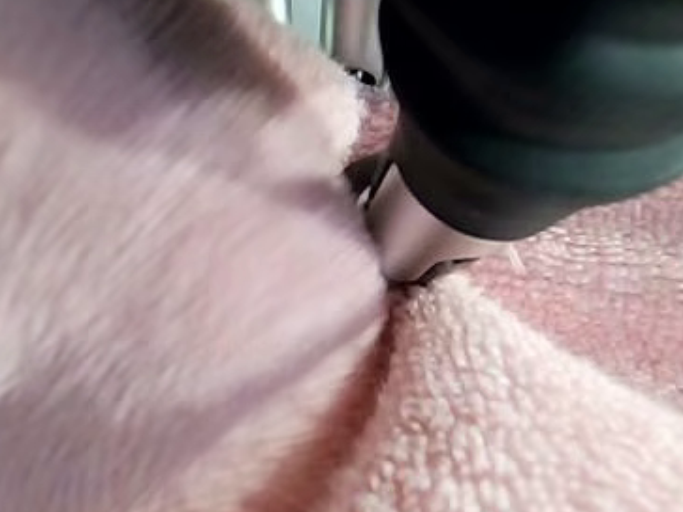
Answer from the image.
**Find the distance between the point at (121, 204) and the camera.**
89 mm

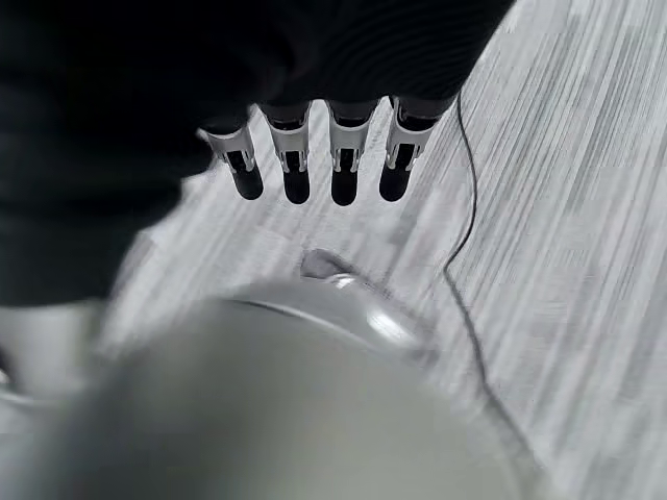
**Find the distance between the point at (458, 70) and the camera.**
83 mm

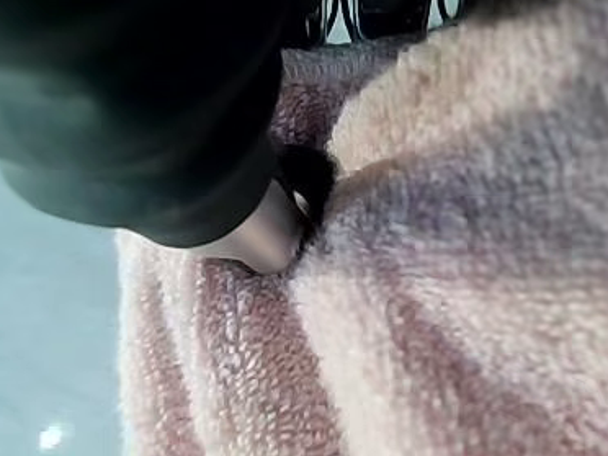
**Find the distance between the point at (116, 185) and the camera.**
74 mm

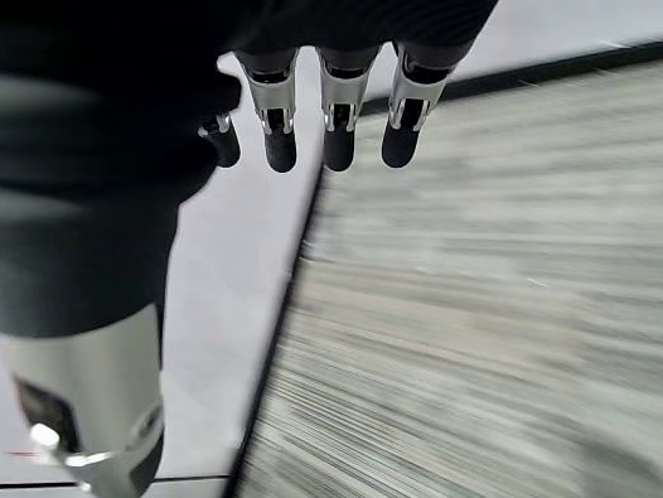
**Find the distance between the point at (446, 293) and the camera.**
717 mm

